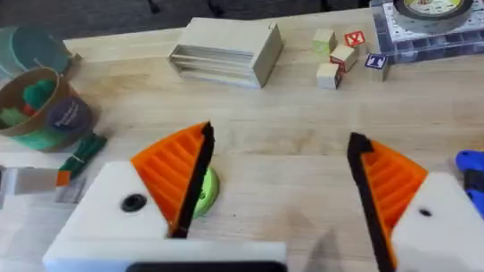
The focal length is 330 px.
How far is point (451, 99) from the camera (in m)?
0.471
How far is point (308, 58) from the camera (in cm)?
58.3
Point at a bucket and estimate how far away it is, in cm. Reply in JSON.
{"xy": [59, 123], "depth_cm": 55.8}
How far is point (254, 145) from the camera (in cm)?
50.6
